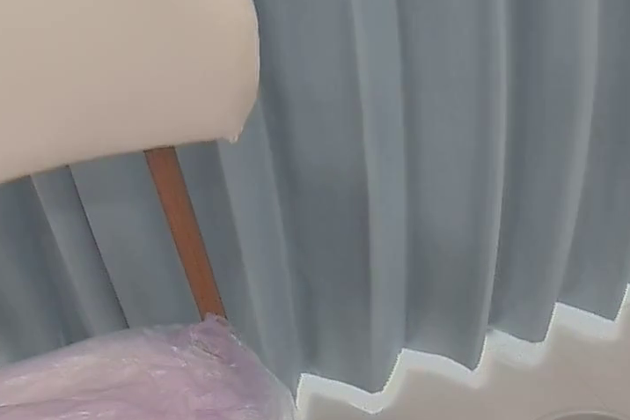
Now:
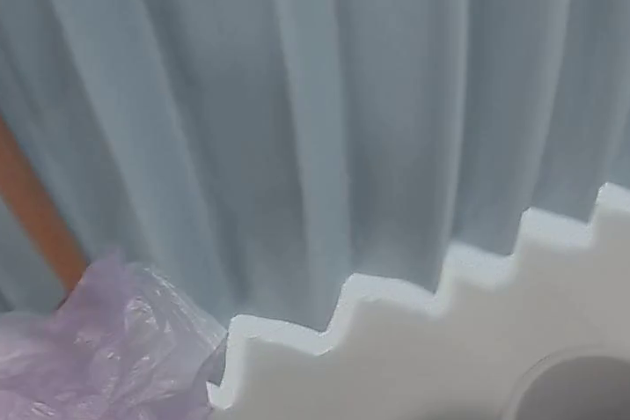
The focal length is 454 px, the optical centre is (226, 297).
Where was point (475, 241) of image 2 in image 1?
[510, 328]
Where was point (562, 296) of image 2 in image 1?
[586, 381]
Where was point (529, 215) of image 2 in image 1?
[559, 308]
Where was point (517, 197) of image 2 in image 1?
[547, 293]
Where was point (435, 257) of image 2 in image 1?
[475, 339]
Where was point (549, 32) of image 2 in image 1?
[574, 157]
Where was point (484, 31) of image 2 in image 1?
[523, 155]
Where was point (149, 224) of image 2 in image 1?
[254, 287]
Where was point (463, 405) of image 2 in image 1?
out of view
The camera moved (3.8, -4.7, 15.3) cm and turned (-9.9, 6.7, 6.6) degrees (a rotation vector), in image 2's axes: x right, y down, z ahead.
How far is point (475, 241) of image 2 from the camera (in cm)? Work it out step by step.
In image 1: (510, 328)
Lens distortion: too large to triangulate
Depth ≈ 74.0 cm
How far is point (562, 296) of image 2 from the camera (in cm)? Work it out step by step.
In image 1: (586, 381)
Lens distortion: too large to triangulate
Depth ≈ 68.4 cm
